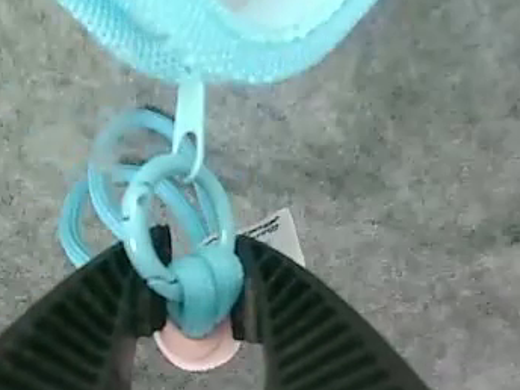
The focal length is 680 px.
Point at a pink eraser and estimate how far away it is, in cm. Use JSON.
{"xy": [194, 355], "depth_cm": 12.7}
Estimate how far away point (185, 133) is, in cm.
13.3
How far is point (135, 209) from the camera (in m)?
0.120
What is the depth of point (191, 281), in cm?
11.9
